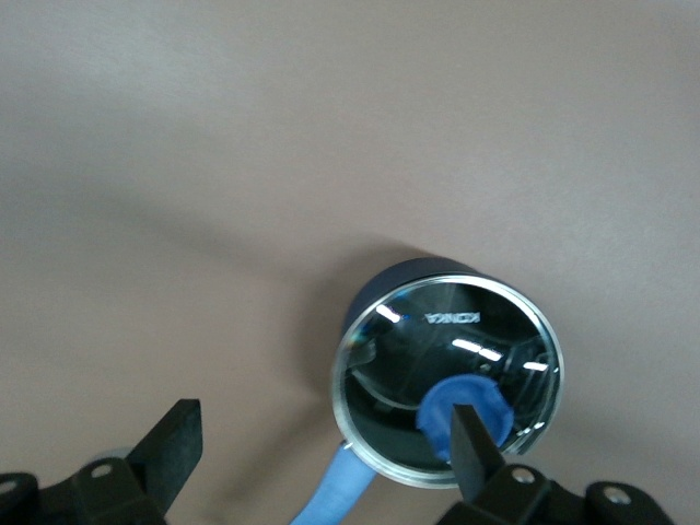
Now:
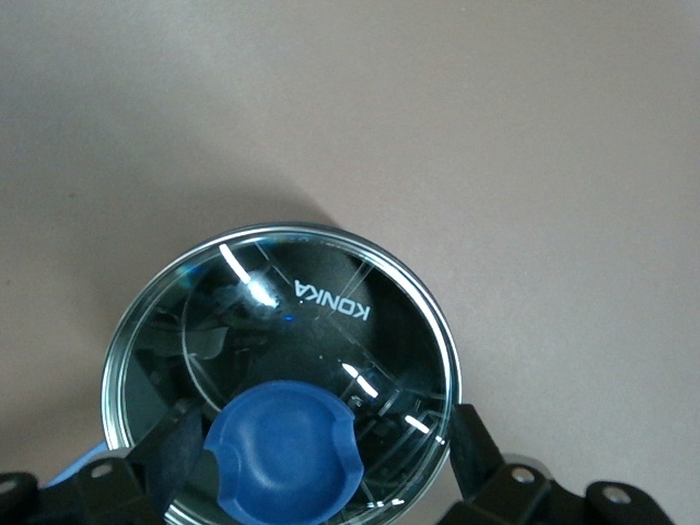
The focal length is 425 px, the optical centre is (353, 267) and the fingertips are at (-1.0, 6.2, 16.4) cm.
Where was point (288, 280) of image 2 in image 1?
[421, 316]
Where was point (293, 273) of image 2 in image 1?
[423, 310]
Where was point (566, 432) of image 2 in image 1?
[655, 333]
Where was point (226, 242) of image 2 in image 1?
[378, 305]
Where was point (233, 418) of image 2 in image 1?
[428, 407]
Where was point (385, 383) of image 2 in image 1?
[503, 348]
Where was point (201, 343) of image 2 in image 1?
[374, 368]
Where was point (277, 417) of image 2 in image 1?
[449, 398]
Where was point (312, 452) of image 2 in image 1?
[477, 411]
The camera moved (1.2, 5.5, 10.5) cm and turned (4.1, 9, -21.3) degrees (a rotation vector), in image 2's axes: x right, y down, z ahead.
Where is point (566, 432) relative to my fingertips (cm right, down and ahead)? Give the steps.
Same point in image 1: (655, 333)
Lens distortion: small
Without the rotation = (655, 333) rotated by (-4.1, -9, 21.3) degrees = (525, 444)
Parallax in x = 525 - 566 = -41 px
Pixels from centre = 525 - 353 = 172 px
Depth = (focal length * move right - pixels from centre * move ahead) / parallax = (425 * 1.2 - 172 * 10.5) / (-41) = (510 - 1806) / (-41) = -1296 / (-41) = 31.6 cm
Right of the camera ~ 15.9 cm
Down from the camera ~ 12.5 cm
Offset = (right, down, depth) - fingertips = (15.9, 12.5, 31.6) - (-1.0, 6.2, 16.4) = (16.9, 6.3, 15.2) cm
Would the fingertips close on that exact spot? no
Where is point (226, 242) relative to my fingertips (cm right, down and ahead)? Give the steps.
Same point in image 1: (378, 305)
Lens distortion: small
Without the rotation = (378, 305) rotated by (-4.1, -9, 21.3) degrees = (291, 330)
Parallax in y = 330 - 242 = 88 px
Pixels from centre = 330 - 267 = 63 px
Depth = (focal length * move down - pixels from centre * move ahead) / parallax = (425 * 5.5 - 63 * 10.5) / 88 = (2337.5 - 661.5) / 88 = 1676 / 88 = 19.0 cm
Right of the camera = (x - centre x) * depth / focal length = (226 - 353) * 19.0 / 425 = -5.7 cm
Down from the camera = (y - centre y) * depth / focal length = (242 - 267) * 19.0 / 425 = -1.1 cm
Offset = (right, down, depth) - fingertips = (-5.7, -1.1, 19.0) - (-1.0, 6.2, 16.4) = (-4.7, -7.3, 2.6) cm
Would the fingertips close on that exact spot? no
